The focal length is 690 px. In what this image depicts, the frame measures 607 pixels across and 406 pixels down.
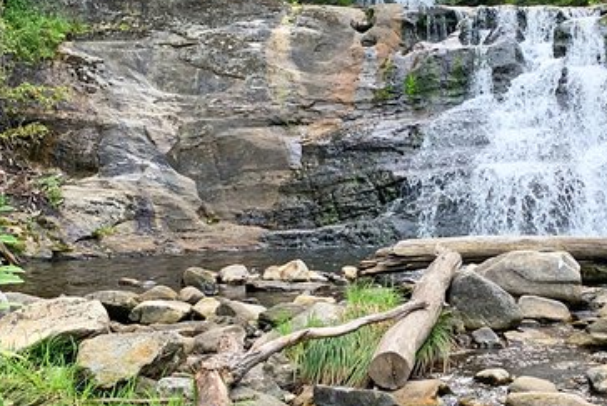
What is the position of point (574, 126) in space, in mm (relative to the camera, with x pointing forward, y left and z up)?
(12175, -4989, 1404)

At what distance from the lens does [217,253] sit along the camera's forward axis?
1201 cm

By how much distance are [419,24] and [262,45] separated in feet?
11.6

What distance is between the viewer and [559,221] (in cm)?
1106

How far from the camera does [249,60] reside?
14181mm

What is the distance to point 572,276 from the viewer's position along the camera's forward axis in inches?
286

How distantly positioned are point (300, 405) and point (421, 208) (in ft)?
25.7

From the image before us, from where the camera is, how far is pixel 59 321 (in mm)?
5108

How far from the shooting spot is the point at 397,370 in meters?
5.00

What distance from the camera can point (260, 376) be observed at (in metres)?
5.10

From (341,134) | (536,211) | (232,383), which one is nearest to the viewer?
(232,383)

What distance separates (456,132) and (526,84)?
1.70 metres

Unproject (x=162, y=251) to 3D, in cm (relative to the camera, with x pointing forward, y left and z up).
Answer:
(1196, 230, -77)

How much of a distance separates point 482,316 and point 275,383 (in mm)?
2416

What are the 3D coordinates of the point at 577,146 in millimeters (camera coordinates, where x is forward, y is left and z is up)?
(12006, -4971, 1019)

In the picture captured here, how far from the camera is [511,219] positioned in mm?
11283

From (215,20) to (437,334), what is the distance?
10.7 meters

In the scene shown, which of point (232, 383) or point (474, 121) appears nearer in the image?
point (232, 383)

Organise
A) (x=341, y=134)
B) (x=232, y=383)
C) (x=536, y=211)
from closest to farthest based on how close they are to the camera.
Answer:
1. (x=232, y=383)
2. (x=536, y=211)
3. (x=341, y=134)

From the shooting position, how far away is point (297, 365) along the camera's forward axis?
17.3 ft

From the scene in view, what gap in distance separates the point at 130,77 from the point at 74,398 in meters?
11.0

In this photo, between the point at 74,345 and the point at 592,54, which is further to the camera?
the point at 592,54
